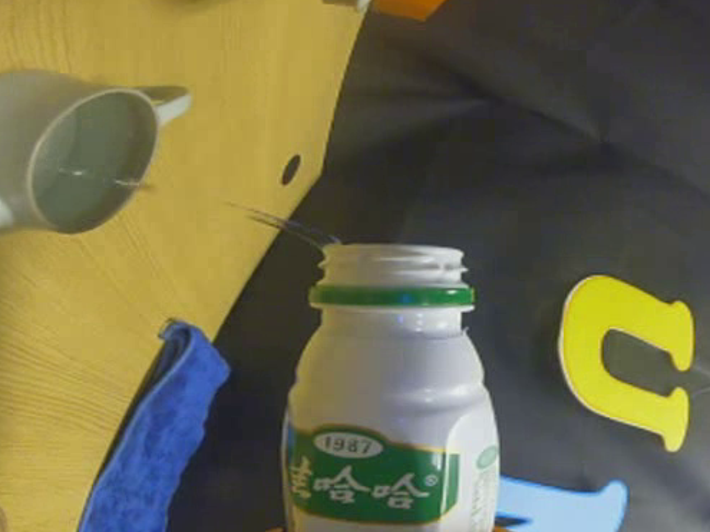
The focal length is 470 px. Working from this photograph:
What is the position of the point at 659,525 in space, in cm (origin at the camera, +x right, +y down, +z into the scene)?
(42.2, 36.0, 44.9)

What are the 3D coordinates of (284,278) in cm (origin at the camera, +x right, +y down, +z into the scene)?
(-8.3, 1.5, 56.9)

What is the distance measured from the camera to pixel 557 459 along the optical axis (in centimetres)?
50.9

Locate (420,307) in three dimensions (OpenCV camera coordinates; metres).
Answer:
(0.015, 0.010, 0.104)

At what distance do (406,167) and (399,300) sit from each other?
0.690m

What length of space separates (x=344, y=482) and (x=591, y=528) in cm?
55.0

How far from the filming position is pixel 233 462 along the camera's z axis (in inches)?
17.83

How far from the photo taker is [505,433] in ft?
1.780

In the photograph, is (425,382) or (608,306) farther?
(608,306)

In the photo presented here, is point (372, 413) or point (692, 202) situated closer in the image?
point (372, 413)

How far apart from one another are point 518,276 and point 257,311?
1.298ft

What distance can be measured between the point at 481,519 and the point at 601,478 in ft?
1.753

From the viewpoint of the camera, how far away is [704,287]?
67.7cm

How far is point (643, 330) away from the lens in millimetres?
633

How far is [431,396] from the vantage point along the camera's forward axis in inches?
3.87

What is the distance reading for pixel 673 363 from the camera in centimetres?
61.7

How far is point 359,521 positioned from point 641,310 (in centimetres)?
70.4

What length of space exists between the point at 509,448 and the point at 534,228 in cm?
39.0

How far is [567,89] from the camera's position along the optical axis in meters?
0.781

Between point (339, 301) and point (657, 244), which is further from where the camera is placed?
point (657, 244)

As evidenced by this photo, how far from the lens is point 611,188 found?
72.9cm
